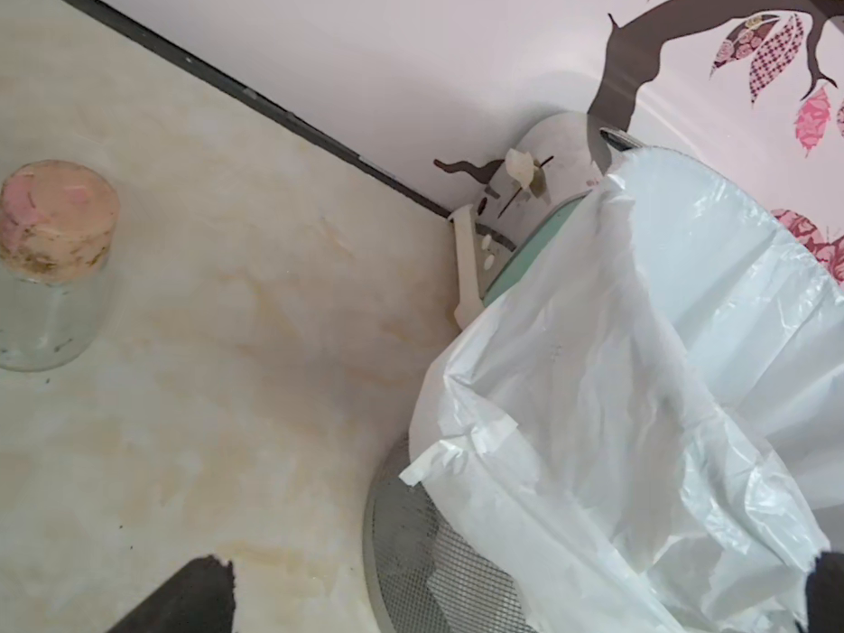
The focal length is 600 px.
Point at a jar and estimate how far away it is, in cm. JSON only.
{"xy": [33, 300], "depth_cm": 30.1}
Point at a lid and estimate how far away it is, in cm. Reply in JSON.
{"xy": [58, 209], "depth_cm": 28.4}
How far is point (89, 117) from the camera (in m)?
0.450
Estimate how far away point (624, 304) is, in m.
0.232
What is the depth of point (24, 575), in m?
0.292
